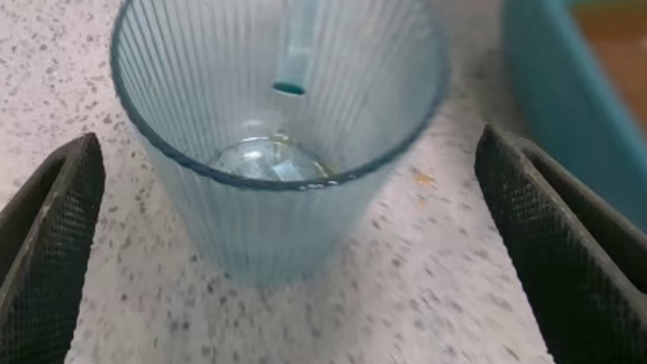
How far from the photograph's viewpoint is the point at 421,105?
0.14 m

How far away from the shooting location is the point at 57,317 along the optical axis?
8.5 cm

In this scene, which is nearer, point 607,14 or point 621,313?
point 621,313

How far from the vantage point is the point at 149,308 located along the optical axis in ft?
0.65

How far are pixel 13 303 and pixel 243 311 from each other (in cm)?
13.7

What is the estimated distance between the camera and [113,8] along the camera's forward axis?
10.35 inches

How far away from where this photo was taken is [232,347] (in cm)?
19.6

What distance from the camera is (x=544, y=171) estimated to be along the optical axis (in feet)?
0.35

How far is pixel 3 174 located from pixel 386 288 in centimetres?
17.7

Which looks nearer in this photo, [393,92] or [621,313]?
[621,313]

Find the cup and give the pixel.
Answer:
(263,200)

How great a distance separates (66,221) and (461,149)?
0.20 meters

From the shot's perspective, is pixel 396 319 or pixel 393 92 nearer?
pixel 393 92

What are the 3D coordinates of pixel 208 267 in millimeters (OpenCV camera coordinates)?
(-48, 36, 208)

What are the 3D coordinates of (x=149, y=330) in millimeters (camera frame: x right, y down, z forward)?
(-69, 59, 194)

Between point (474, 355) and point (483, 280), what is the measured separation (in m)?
0.03

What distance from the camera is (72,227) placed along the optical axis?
0.309ft

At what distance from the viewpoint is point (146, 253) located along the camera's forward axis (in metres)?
0.21
